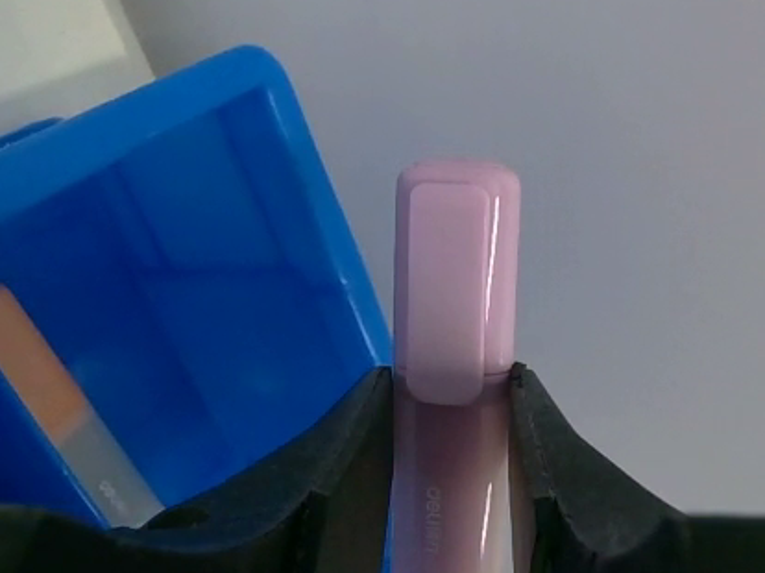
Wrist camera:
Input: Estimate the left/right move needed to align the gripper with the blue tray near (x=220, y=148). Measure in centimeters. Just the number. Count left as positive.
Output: 6.4
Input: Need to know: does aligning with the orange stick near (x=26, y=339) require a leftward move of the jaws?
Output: Yep.
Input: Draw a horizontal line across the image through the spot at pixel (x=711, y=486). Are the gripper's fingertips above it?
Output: Yep.
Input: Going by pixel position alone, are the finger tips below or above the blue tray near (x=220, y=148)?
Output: Below.
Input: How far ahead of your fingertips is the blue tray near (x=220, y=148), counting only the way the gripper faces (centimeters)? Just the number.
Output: 7.4
